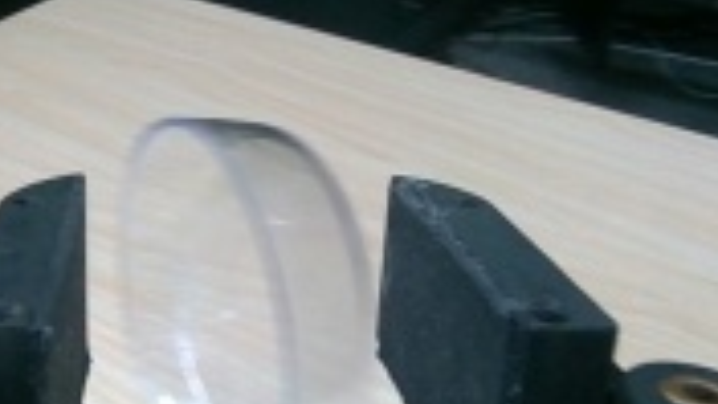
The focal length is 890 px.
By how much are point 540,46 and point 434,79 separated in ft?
4.704

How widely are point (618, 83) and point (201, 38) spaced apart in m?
1.394

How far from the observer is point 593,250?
1.416 feet

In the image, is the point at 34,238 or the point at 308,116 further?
the point at 308,116

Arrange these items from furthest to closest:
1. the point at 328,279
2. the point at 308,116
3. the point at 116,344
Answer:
the point at 308,116 > the point at 116,344 > the point at 328,279

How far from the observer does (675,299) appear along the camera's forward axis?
0.407 m

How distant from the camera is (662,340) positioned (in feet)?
1.268

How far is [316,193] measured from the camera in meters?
0.153

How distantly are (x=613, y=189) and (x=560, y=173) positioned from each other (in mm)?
26

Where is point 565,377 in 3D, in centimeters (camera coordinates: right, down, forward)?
(1.6, 1.4, 7.8)

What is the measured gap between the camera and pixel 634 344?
384mm

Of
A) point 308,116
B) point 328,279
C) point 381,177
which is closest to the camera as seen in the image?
point 328,279

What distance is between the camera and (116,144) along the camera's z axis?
49.2 centimetres

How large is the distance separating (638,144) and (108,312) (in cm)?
29.3

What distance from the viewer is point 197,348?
0.206m

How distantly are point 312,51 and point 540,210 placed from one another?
0.681ft

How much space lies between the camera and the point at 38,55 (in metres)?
0.585

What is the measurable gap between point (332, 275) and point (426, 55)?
1769mm

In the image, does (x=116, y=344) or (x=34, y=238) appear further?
(x=116, y=344)

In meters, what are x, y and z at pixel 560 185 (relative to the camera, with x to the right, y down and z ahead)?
(0.097, -0.008, 0.474)

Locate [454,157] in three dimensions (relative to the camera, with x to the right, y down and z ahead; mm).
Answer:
(48, -24, 492)

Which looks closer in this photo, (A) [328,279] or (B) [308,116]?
(A) [328,279]

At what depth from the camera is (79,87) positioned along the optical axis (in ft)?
1.802
